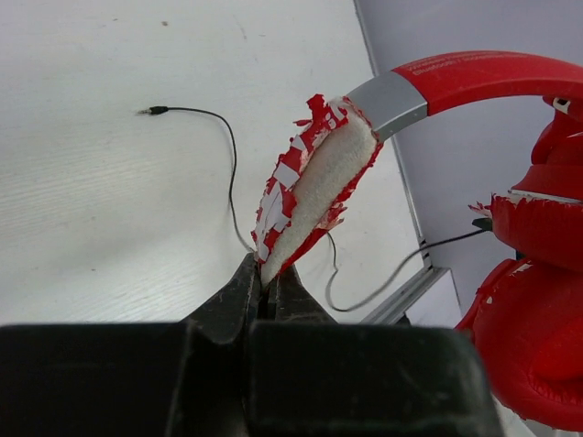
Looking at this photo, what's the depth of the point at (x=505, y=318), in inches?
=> About 6 in.
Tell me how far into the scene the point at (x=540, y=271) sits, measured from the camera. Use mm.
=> Close to 151 mm.
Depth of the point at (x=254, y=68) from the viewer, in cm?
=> 49 cm, roughly.
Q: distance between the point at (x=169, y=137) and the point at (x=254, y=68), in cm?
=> Around 17 cm.
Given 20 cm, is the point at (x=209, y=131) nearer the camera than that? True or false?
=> False.
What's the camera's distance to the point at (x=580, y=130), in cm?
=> Roughly 13 cm from the viewpoint.
